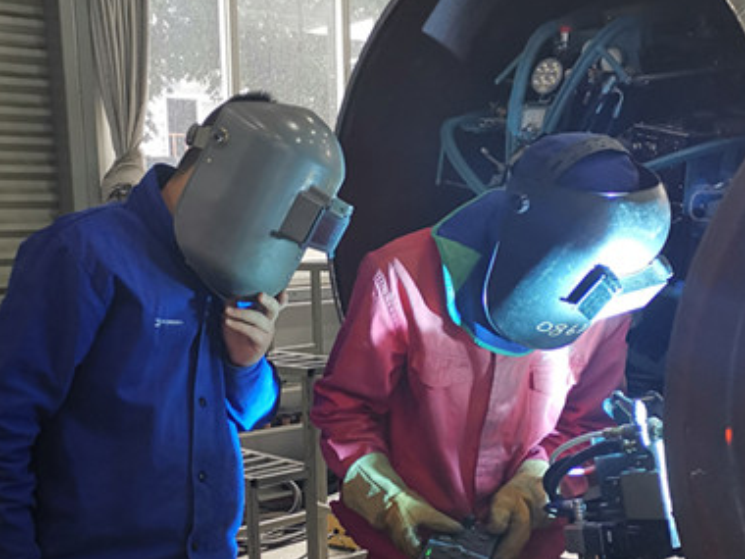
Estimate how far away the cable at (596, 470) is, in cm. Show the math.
Endpoints: (543, 486), (641, 451)
Physical size ≈ 15.5 cm
Apparent size = √((641 − 543)² + (486 − 451)²) = 104 px
Focal length ≈ 1020 px
Distance from the camera = focal length × physical size ÷ apparent size = 1020 × 15.5 ÷ 104 = 152.0 cm
